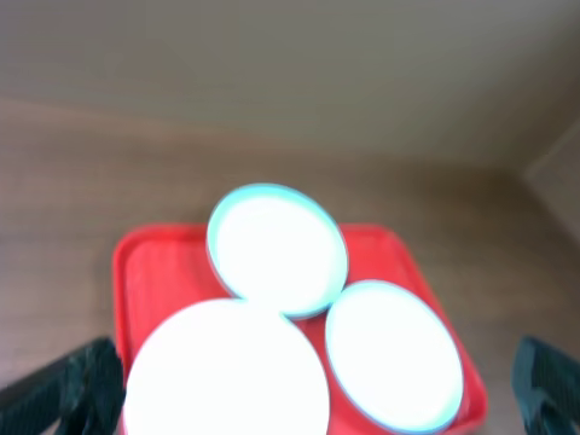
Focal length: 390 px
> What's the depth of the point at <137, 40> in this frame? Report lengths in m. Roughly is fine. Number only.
0.52
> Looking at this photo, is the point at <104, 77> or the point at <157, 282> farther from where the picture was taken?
point at <104, 77>
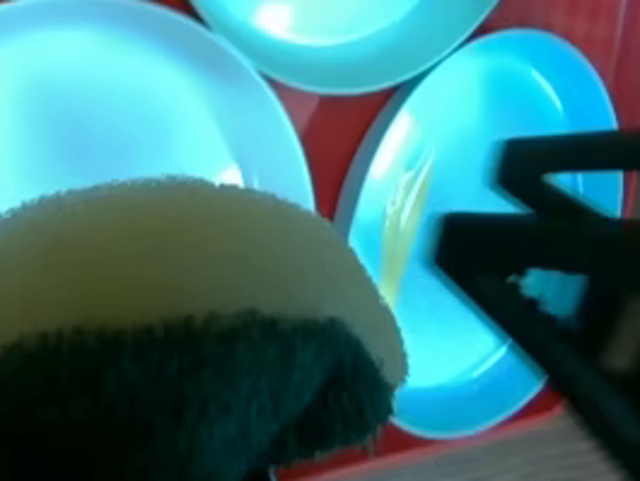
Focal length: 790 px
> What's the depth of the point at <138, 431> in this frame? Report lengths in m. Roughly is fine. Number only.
0.06
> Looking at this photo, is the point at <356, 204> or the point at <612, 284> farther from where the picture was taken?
point at <356, 204>
